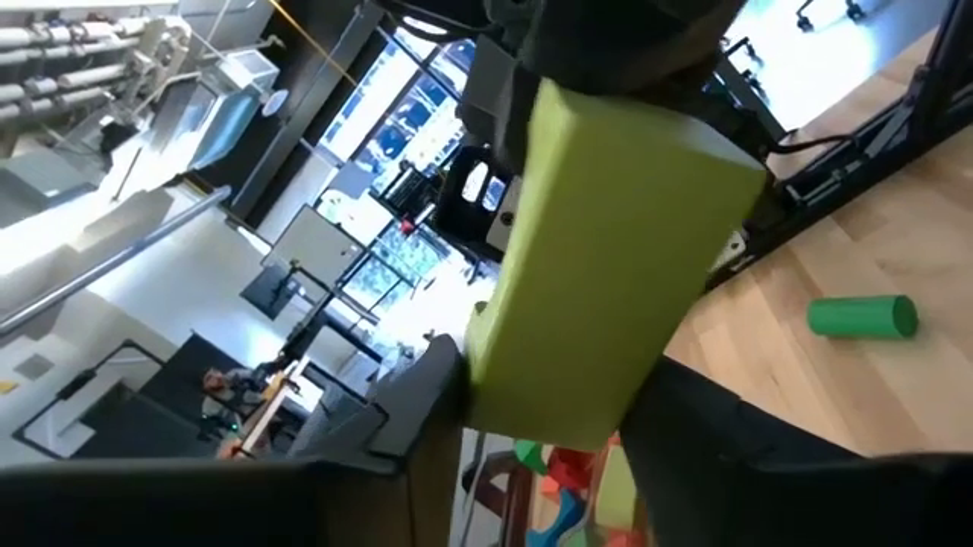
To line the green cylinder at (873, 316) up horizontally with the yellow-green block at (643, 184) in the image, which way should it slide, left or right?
Left.

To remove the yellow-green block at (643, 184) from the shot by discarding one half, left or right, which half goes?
Right.

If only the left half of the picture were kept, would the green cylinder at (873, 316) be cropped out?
Yes.

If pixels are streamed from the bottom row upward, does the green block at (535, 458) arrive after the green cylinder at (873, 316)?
No.

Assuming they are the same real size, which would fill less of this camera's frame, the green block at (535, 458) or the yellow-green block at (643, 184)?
The green block.

